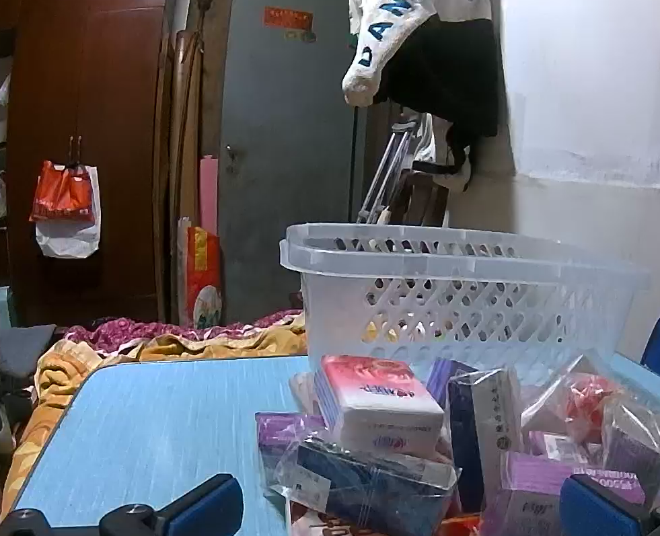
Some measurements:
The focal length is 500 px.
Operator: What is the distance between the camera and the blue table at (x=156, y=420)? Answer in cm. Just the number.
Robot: 35.2
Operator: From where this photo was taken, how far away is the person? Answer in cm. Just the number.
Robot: Not visible.
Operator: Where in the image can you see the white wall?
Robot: (x=634, y=110)
